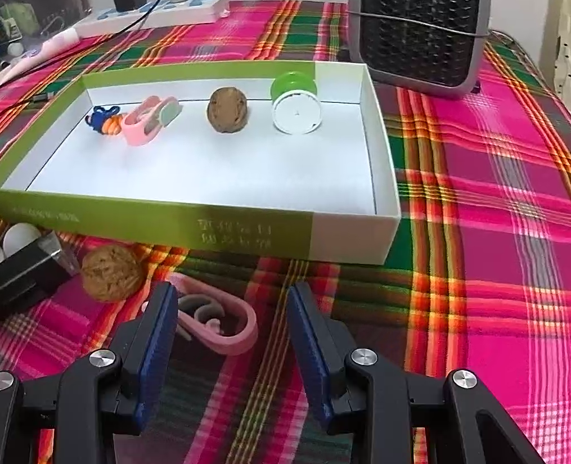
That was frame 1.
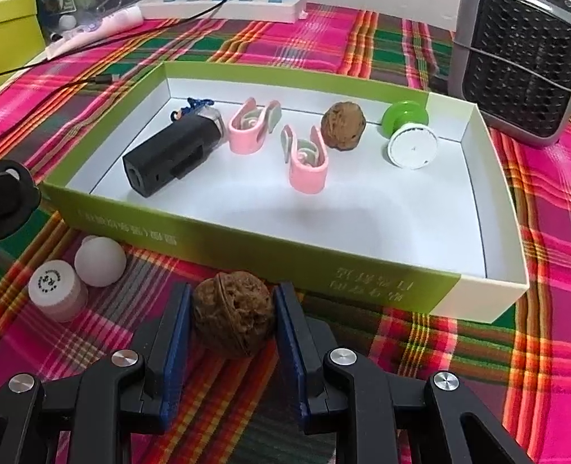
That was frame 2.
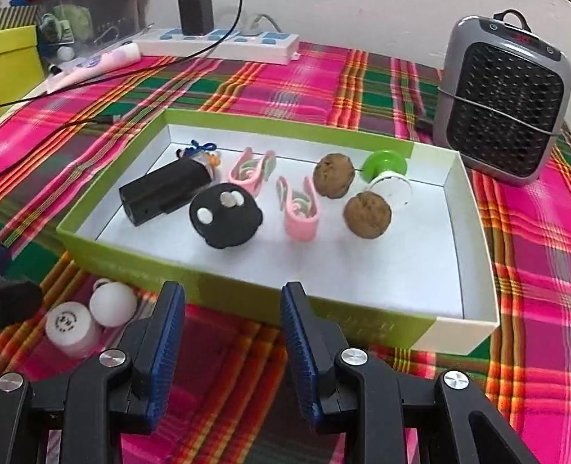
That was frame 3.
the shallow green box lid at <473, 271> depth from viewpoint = 0.185 m.
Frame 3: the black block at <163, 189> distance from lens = 0.209 m.
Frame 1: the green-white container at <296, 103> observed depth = 0.207 m.
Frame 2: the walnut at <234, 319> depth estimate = 0.106 m.
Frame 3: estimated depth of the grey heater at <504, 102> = 0.224 m.
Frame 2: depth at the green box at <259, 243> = 0.136 m.
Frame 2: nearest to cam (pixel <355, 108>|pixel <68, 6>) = Pixel <355, 108>.
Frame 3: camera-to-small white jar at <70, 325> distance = 0.146 m.
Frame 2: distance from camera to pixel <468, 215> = 0.190 m.
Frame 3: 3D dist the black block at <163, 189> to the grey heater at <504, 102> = 0.268 m.
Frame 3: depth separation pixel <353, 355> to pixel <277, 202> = 0.153 m.
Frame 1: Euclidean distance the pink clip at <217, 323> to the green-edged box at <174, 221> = 0.051 m.
